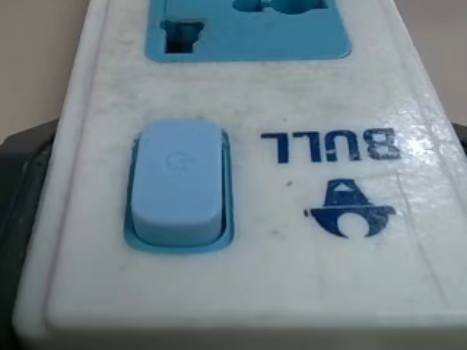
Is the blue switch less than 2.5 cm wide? Yes
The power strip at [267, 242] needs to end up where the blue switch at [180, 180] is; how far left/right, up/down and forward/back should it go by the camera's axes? Left: 1.0 cm, then up: 0.7 cm, then forward: 0.1 cm
